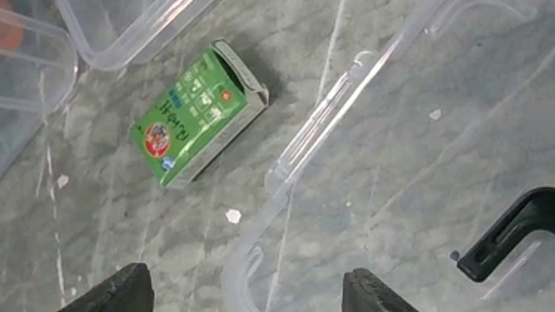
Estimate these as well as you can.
Operator: Wider than 0.6 inches? I mean the green carton.
Robot: yes
